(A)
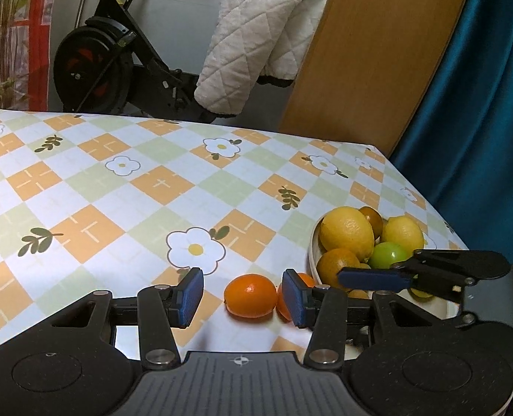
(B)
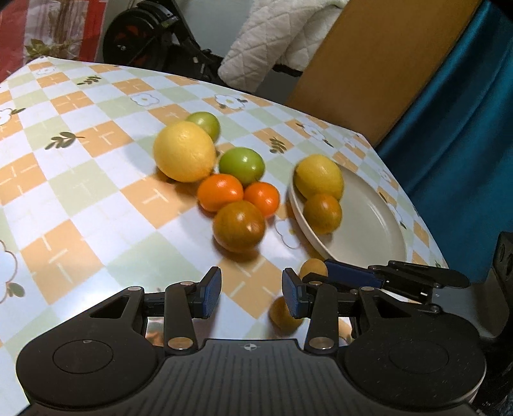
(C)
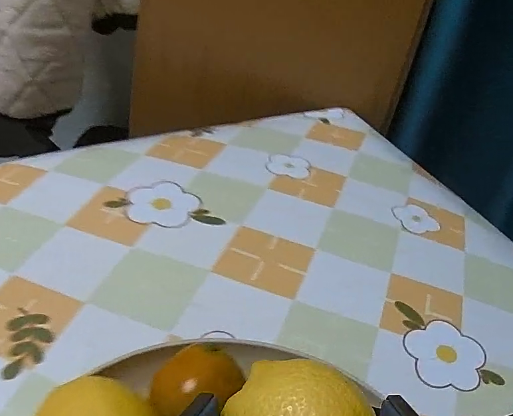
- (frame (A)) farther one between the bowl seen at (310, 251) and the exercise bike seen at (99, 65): the exercise bike
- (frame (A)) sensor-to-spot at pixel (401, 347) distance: 5.7 cm
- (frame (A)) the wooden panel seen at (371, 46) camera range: 52.8 cm
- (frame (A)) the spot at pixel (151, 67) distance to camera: 75.4 cm
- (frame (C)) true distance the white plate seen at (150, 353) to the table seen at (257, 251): 12.8 cm
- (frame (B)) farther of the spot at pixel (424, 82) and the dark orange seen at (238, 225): the spot at pixel (424, 82)
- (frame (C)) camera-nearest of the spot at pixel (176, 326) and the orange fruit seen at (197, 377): the orange fruit seen at (197, 377)
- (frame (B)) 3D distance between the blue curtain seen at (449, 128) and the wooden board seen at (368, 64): 28.8 cm
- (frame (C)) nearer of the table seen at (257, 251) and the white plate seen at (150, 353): the white plate
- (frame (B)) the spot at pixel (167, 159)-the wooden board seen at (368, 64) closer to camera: the spot at pixel (167, 159)
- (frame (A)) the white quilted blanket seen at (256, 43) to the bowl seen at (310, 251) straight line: 63.8 cm
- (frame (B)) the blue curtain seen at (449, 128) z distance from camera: 46.2 cm
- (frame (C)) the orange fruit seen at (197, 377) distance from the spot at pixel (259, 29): 42.4 cm
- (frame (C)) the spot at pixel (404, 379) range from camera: 25.9 cm
